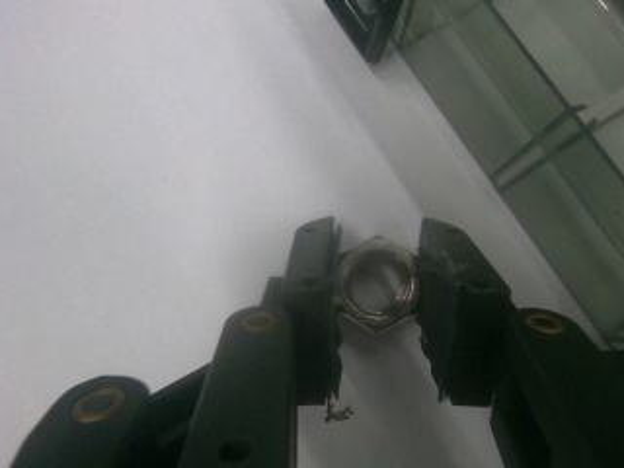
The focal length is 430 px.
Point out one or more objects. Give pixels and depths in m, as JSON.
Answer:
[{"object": "compartment box", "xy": [603, 184], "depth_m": 0.072}]

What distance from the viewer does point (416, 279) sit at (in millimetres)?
88

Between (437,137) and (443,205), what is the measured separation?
1.9 centimetres

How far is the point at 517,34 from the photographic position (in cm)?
12.0

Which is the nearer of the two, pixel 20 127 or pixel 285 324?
pixel 285 324

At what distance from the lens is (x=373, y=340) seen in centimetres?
10.1

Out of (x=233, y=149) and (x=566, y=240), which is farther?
(x=233, y=149)

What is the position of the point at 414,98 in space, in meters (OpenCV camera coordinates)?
(0.029, -0.038, 0.118)

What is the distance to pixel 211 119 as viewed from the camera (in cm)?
12.0

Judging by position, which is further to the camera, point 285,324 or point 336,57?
point 336,57

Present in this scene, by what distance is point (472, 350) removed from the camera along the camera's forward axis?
74mm

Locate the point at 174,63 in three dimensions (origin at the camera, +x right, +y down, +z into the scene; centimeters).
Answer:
(-3.9, -4.9, 12.4)

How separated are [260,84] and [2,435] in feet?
0.366

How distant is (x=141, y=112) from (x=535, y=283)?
4.61 inches

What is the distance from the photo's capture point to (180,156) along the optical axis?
0.118 m

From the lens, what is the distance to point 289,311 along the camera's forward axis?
0.076 metres

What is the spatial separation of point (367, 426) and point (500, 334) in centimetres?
4.7

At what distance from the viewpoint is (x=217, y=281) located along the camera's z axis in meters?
0.112
